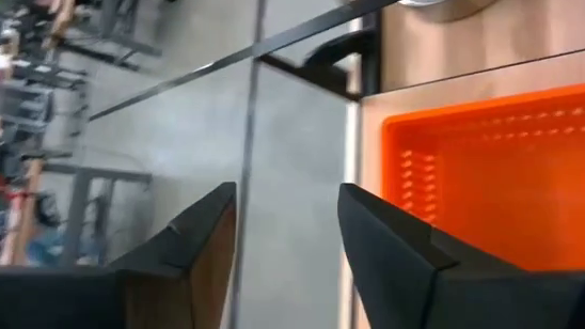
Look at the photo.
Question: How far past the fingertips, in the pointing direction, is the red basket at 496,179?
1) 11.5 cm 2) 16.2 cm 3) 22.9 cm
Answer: 1)

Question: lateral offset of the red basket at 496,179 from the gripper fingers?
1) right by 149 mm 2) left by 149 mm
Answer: 1)

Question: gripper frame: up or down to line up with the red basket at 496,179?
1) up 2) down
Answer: 2)

